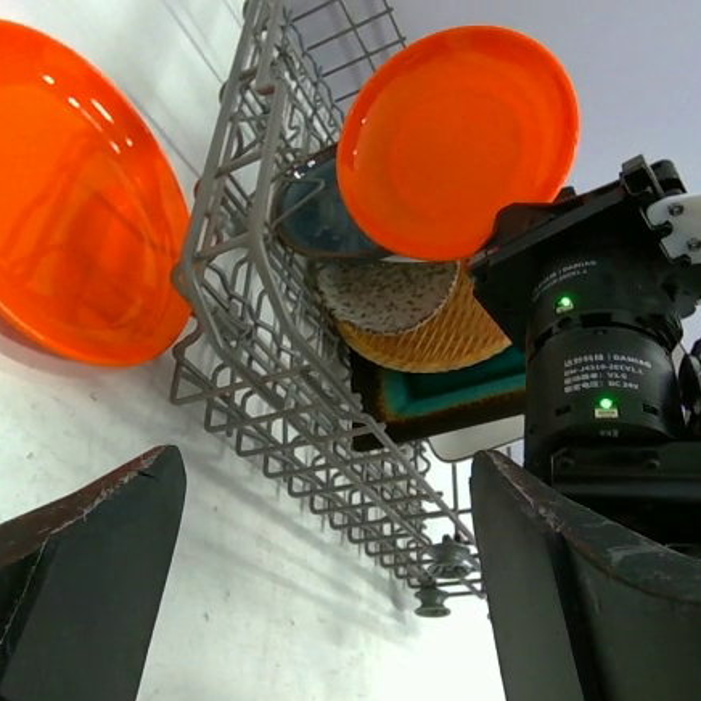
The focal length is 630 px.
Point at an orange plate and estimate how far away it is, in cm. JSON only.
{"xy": [463, 127], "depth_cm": 39.4}
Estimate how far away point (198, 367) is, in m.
0.34
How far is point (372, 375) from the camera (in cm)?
50.7
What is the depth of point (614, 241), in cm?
26.9
